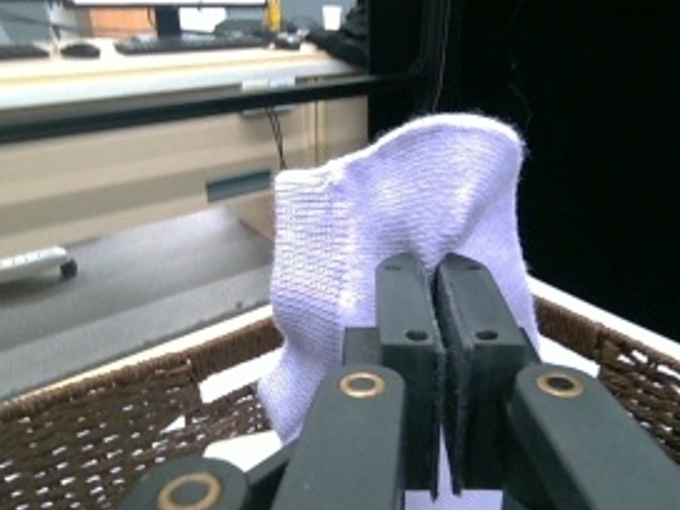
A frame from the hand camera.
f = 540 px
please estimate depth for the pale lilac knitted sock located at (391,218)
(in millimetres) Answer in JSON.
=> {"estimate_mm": 113}
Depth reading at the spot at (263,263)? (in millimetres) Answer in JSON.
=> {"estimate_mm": 2087}
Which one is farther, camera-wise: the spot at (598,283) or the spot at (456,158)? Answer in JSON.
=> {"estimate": "spot at (598,283)"}
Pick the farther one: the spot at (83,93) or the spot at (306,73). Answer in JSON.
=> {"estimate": "spot at (306,73)"}
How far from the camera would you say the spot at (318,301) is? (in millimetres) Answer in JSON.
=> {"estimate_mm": 119}
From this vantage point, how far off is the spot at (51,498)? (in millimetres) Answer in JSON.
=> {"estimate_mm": 337}
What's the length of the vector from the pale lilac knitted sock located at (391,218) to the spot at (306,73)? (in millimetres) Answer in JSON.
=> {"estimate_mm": 1452}
